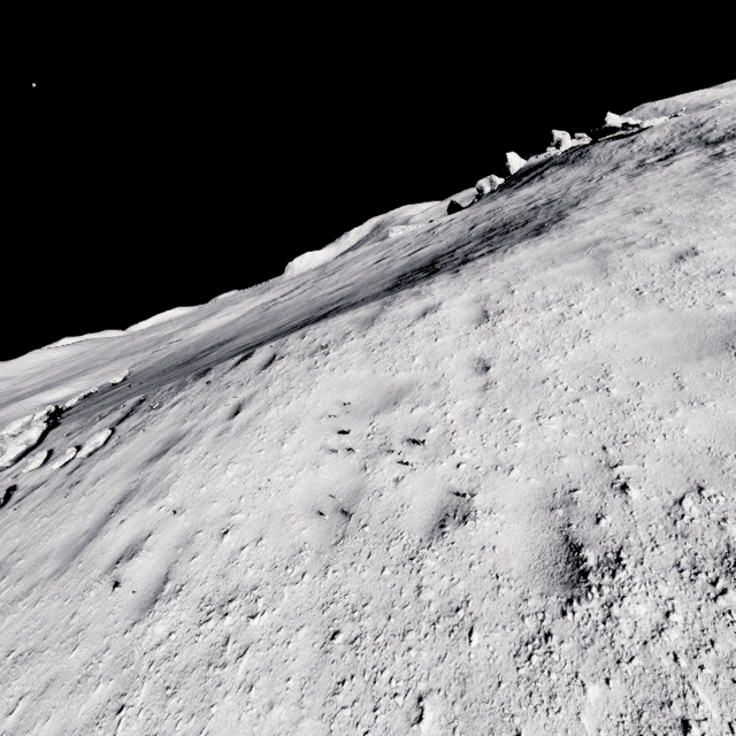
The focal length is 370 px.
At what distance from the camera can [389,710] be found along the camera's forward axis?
2.52m

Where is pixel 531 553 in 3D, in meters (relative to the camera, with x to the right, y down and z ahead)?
(1.34, 1.52, 3.01)

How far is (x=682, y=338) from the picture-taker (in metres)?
4.36

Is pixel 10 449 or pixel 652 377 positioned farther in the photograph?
pixel 10 449

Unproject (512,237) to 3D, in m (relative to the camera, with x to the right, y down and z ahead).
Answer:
(4.35, -3.93, 11.09)

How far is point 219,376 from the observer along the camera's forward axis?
7922 millimetres

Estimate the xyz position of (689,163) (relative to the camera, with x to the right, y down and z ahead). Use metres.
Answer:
(11.38, -7.22, 13.02)

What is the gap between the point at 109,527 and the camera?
5.30 meters

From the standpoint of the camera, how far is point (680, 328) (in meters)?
4.51

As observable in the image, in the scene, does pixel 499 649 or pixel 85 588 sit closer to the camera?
pixel 499 649

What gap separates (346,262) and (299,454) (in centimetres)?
2315

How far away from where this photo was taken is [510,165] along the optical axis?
5131 cm

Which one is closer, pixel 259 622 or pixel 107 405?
pixel 259 622

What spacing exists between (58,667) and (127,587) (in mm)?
824

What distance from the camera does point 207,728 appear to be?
282cm

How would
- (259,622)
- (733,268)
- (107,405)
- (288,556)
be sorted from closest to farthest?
(259,622), (288,556), (733,268), (107,405)

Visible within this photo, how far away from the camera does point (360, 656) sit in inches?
112

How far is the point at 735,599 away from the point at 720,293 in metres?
4.15

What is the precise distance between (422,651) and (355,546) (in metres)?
1.11

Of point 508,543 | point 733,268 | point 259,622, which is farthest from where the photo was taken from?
point 733,268

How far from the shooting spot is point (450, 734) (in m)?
2.31

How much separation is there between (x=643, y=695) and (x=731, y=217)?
8.22 meters

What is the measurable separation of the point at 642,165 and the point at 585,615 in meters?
21.7
